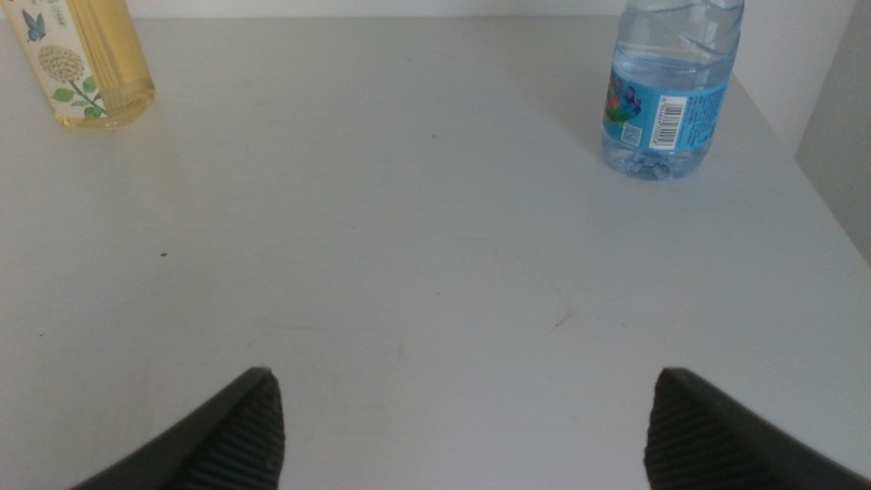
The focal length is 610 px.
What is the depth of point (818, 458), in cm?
8.1
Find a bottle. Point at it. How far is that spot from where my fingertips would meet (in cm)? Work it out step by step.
Where the fingertips would meet: at (470, 407), depth ≈ 11.9 cm
Bottle: at (675, 48), depth ≈ 32.0 cm
Ahead = object depth - fingertip depth = 32.0 - 11.9 = 20.1 cm
Right of the fingertips ≈ 11.7 cm
Down from the fingertips ≈ -13.3 cm
Total distance = √(ahead² + right² + down²) = √(20.1² + 11.7² + (-13.3)²) = 26.8 cm
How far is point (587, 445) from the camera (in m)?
0.242
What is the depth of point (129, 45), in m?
0.417
